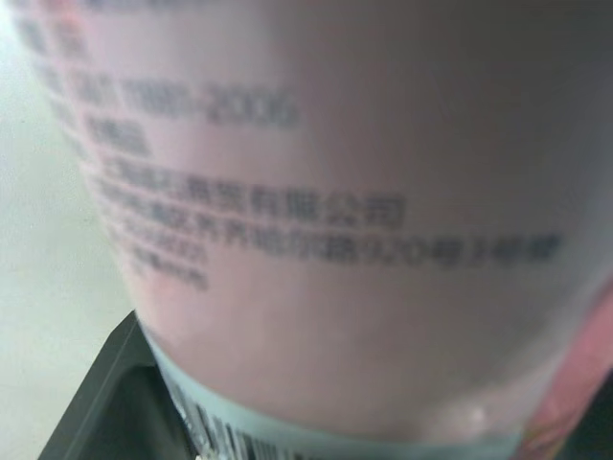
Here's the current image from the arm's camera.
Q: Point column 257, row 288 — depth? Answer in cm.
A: 8.6 cm
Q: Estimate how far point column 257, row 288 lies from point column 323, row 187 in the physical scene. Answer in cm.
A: 2.8 cm
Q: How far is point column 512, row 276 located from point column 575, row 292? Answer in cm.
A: 1.7 cm
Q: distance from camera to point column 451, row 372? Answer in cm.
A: 8.4 cm
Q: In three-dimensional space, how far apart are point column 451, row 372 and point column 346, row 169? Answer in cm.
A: 5.1 cm
